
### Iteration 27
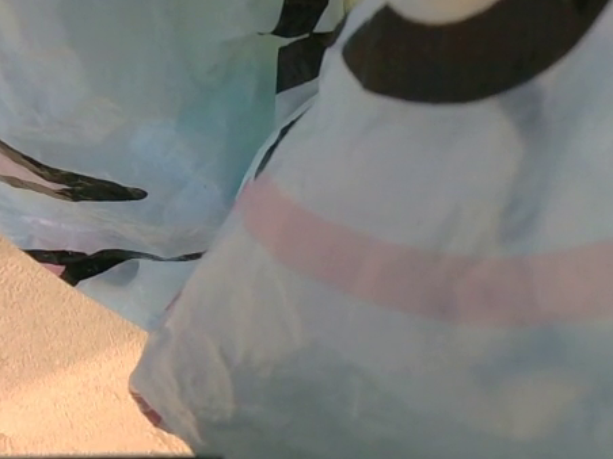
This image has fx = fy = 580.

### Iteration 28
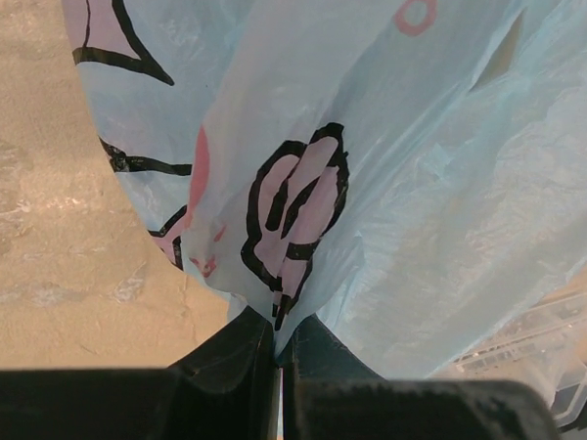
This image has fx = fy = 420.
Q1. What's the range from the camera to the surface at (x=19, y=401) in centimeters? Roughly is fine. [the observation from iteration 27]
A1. It's about 18 cm away.

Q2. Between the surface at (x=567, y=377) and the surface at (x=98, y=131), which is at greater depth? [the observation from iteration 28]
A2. The surface at (x=567, y=377) lies farther out.

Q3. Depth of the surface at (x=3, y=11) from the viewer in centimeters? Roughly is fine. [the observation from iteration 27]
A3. Estimated at 9 cm.

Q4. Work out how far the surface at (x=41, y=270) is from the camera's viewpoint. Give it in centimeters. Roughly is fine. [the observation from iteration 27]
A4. It's 16 cm away.

